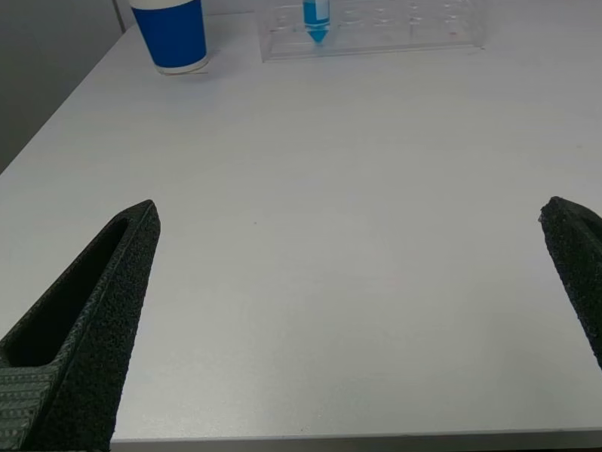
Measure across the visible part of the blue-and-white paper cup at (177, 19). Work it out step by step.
Physical size ≈ 6.4 cm
Endpoints: (138, 24), (202, 16)
Size in the image = √((202 - 138)² + (24 - 16)²) = 64 px
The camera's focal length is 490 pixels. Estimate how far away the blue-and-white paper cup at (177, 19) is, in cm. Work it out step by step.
Depth = focal length × physical size / size in the image = 490 × 6.4 / 64 = 49.0 cm
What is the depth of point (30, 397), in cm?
6.9
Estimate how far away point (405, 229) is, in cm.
31.0
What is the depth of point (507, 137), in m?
0.378
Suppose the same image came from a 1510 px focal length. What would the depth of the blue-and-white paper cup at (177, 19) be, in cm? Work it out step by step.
Depth = focal length × physical size / size in the image = 1510 × 6.4 / 64 = 151.0 cm
